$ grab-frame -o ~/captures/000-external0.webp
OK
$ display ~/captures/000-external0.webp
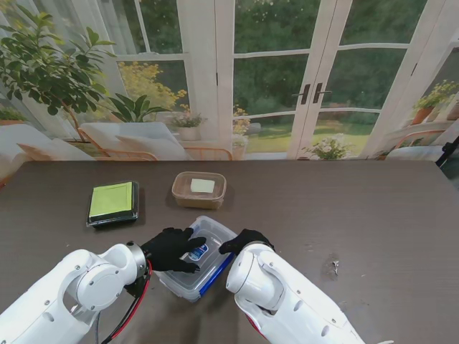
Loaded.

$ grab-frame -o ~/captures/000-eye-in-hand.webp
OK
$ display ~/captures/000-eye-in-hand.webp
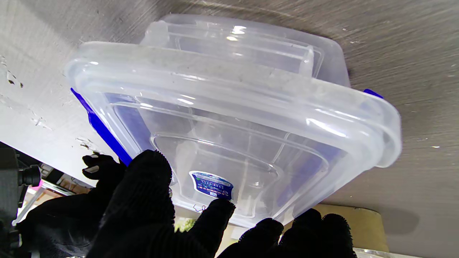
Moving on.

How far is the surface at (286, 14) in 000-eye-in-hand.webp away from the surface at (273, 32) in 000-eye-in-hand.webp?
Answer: 11 millimetres.
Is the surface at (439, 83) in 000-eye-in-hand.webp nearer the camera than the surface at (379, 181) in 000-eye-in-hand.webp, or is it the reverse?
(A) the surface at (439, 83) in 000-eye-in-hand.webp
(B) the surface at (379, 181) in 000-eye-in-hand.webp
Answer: (A) the surface at (439, 83) in 000-eye-in-hand.webp
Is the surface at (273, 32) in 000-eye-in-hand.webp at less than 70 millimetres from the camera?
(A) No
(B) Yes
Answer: (A) No
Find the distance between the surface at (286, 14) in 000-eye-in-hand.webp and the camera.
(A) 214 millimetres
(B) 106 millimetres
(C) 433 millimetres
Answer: (B) 106 millimetres
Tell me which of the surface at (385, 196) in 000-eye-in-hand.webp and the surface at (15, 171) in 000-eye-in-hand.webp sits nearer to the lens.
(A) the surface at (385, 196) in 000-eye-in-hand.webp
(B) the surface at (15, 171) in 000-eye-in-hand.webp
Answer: (B) the surface at (15, 171) in 000-eye-in-hand.webp
